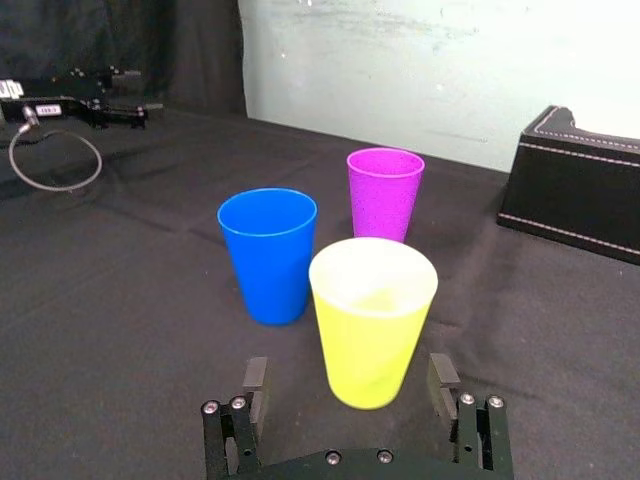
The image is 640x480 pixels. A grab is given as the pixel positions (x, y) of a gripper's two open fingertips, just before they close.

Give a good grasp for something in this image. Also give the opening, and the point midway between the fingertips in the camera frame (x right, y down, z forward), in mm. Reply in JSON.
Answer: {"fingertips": [[291, 305], [449, 322]], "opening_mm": 85, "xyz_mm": [24, 36, 211]}

